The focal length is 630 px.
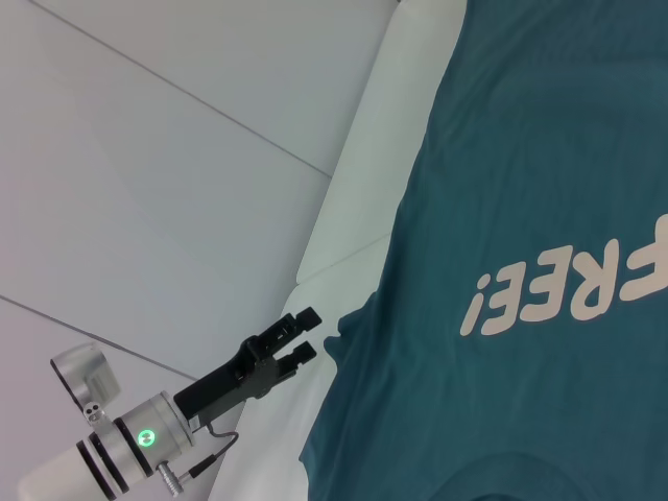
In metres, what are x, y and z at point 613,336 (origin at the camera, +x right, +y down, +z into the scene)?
(0.147, 0.045, 0.342)

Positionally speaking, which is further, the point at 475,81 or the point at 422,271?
the point at 475,81

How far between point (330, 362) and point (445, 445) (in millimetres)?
261

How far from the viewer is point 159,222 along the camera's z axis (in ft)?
2.996

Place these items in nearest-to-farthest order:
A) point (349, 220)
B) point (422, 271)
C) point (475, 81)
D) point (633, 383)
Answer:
point (633, 383) < point (422, 271) < point (475, 81) < point (349, 220)

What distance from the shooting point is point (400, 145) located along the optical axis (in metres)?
0.793

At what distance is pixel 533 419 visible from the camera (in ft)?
1.199

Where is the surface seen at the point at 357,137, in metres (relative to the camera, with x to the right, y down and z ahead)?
(0.028, -0.185, 1.003)

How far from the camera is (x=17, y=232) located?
0.826 meters

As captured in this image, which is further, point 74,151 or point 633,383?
point 74,151

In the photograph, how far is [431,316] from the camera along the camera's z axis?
0.518 meters

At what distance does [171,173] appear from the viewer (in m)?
0.934

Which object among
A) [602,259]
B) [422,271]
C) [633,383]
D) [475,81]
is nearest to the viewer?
[633,383]

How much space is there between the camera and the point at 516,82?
583 mm

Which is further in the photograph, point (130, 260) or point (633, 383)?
point (130, 260)

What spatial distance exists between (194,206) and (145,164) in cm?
9.0

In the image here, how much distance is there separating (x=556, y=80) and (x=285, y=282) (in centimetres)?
56.5

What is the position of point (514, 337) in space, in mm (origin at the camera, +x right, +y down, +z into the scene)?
(114, 55, 415)

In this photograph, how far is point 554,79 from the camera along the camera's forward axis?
0.525 meters

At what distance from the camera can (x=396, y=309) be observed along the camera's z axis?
57.9cm

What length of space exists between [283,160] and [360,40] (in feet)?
0.915

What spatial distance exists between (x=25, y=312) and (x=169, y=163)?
28.4 cm

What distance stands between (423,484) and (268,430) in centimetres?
35.2
